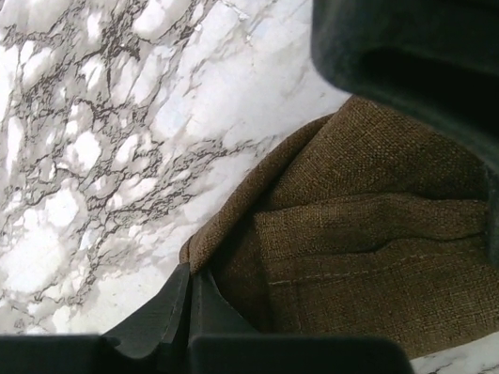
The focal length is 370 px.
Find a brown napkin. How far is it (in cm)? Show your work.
Location: (350, 235)
Opposite edges: (268, 155), (471, 339)
Size in the image = √((471 − 268)² + (339 − 155)²) = 274 px
Real size ≈ 9.7 cm
Distance = focal length × real size ÷ size in the image = 370 × 9.7 ÷ 274 = 13.1 cm
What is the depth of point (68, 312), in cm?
25.1
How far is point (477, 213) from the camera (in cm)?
11.6
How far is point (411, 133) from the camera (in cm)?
12.1
